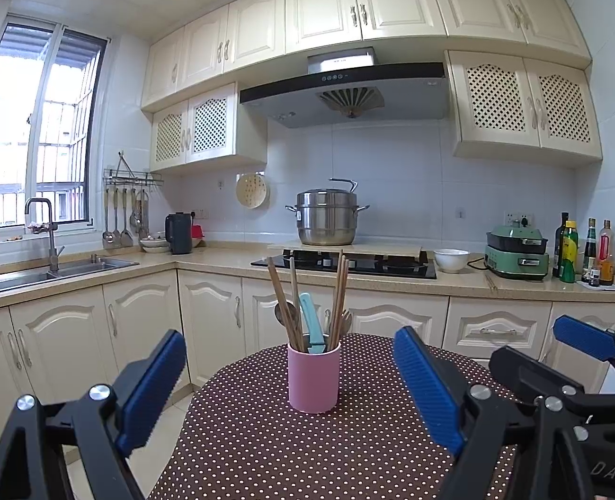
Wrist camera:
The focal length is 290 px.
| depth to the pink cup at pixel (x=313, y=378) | 0.4 m |
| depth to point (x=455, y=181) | 1.3 m |
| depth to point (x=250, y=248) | 1.7 m |
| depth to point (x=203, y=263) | 1.3 m |
